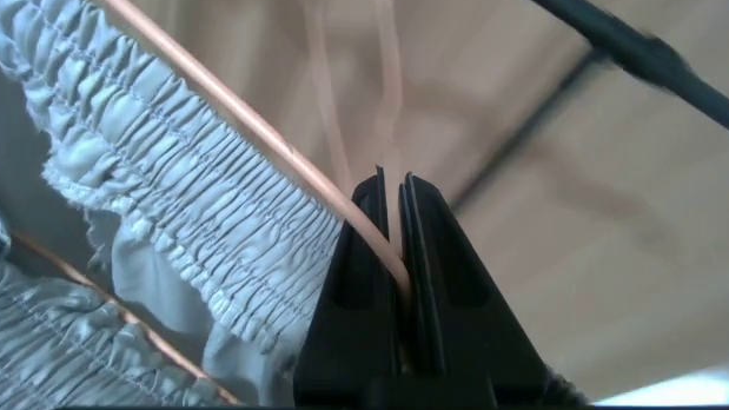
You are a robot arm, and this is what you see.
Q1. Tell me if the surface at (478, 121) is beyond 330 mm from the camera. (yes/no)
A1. yes

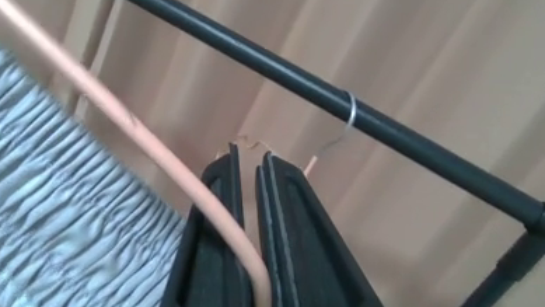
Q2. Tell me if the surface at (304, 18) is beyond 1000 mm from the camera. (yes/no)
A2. no

